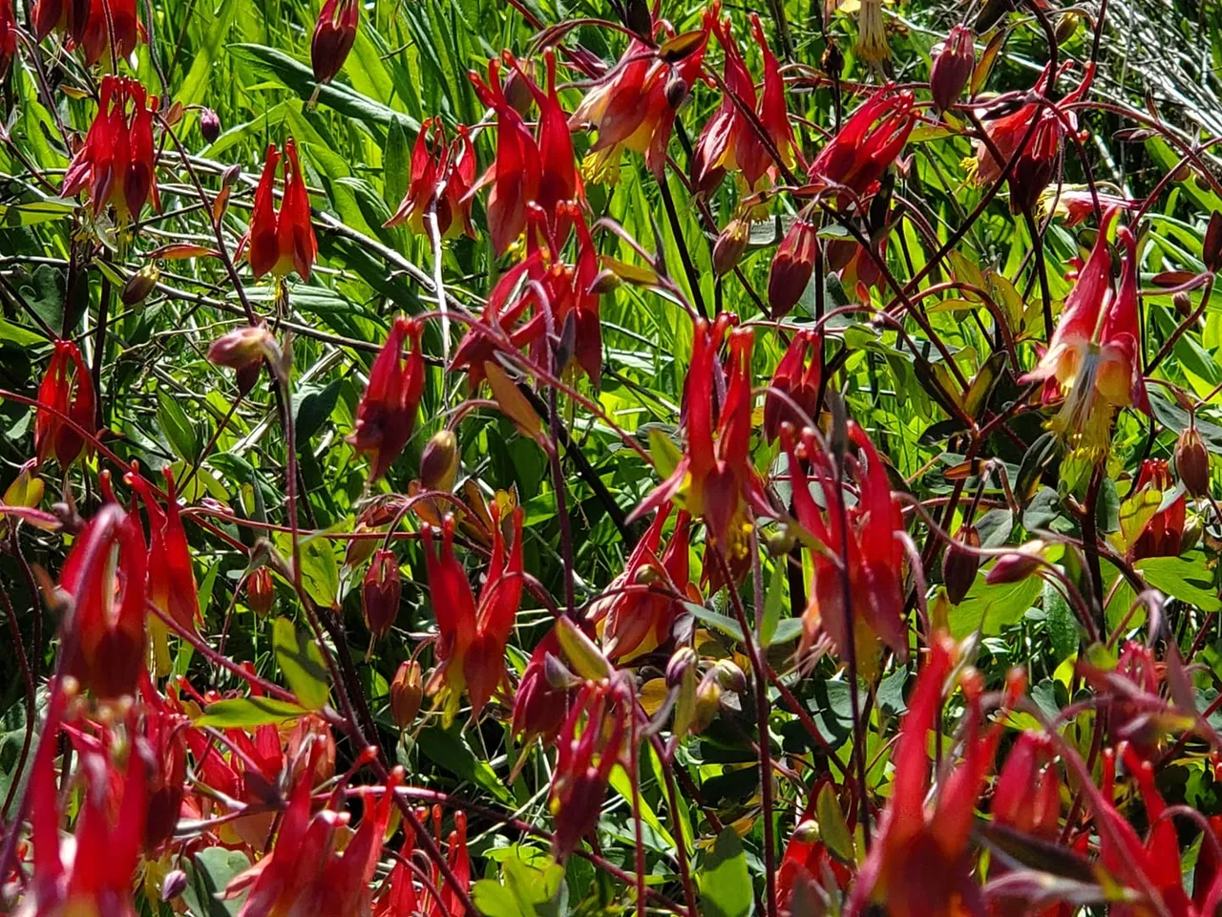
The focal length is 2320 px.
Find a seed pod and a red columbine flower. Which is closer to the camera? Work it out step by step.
Seed pod: at (382, 593), depth ≈ 44.1 cm
Red columbine flower: at (862, 555), depth ≈ 35.4 cm
Depths: 35.4 < 44.1
Answer: red columbine flower
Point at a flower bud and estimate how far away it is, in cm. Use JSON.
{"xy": [792, 267], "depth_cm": 45.6}
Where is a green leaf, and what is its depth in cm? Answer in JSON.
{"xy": [249, 713], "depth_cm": 35.5}
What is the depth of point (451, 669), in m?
0.402
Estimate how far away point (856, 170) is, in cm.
47.8
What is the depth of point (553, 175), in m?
0.458
